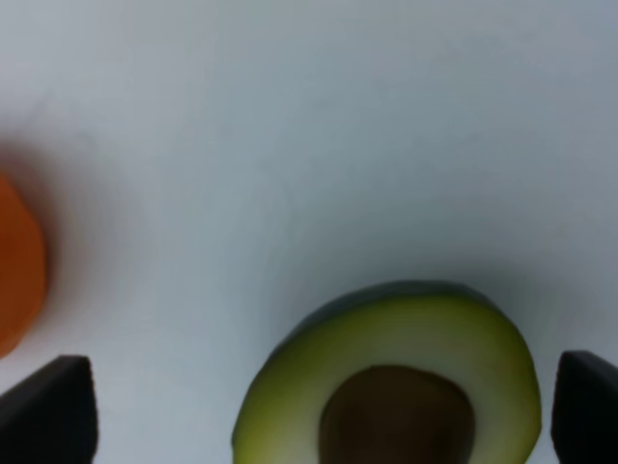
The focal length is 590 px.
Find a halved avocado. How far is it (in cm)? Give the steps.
Location: (407, 372)
Edges: (259, 373), (534, 373)
Size in the image = 534 - 259 = 275 px
Physical size: about 6.8 cm
Distance = focal length * physical size / size in the image = 590 * 6.8 / 275 = 14.6 cm
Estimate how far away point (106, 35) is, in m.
0.187
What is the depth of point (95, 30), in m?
0.187
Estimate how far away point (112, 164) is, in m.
0.190
